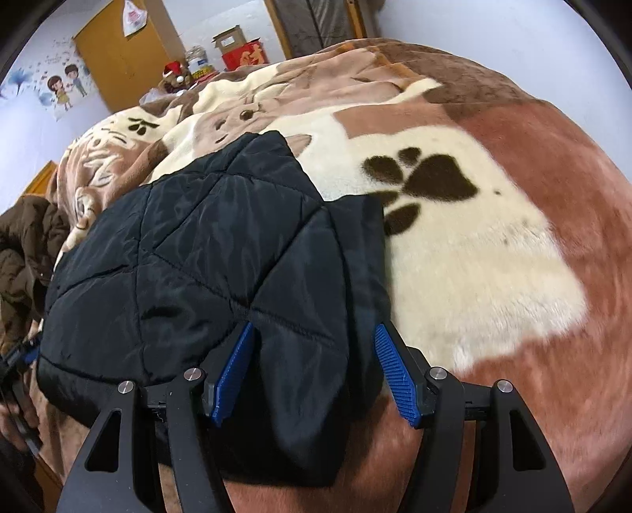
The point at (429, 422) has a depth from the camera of 57 mm.
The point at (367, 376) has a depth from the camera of 116 mm.
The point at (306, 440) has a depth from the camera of 87 mm.
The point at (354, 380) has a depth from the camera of 114 mm.
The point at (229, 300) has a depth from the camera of 129 mm.
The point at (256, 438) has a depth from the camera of 88 mm.
